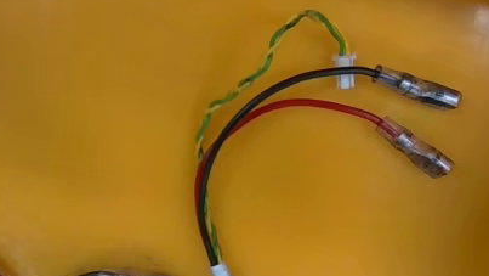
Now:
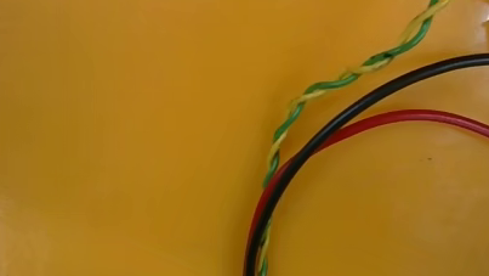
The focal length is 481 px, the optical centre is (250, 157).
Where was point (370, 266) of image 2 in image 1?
[334, 214]
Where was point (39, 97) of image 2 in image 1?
[99, 115]
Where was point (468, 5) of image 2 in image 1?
[382, 30]
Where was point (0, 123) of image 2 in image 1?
[73, 134]
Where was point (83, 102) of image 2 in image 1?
[128, 116]
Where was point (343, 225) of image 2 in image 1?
[313, 186]
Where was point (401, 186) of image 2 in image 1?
[349, 156]
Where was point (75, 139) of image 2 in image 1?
[125, 141]
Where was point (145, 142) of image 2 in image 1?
[172, 140]
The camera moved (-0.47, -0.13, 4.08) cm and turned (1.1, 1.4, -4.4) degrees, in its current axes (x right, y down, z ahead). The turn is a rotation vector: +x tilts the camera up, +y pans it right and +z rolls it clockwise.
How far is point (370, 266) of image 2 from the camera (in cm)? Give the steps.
In image 1: (334, 214)
Lens distortion: small
Corrected for the turn = (334, 214) rotated by (-1.1, -1.4, 4.4) degrees = (317, 229)
Disparity in x = 317 - 370 = -53 px
Pixels from centre = 317 - 250 = 67 px
Depth = (focal length * move right - pixels from centre * move ahead) / disparity = (481 * (-0.47) - 67 * 4.08) / (-53) = (-226.07 - 273.36) / (-53) = -499.43 / (-53) = 9.4 cm
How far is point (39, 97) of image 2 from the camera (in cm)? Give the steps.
In image 1: (99, 115)
Lens distortion: small
Corrected for the turn = (99, 115) rotated by (-1.1, -1.4, 4.4) degrees = (90, 112)
Disparity in x = 90 - 39 = 51 px
Pixels from centre = 90 - 250 = -160 px
Depth = (focal length * move right - pixels from centre * move ahead) / disparity = (481 * (-0.47) - (-160) * 4.08) / 51 = (-226.07 - (-652.8)) / 51 = 426.73 / 51 = 8.4 cm
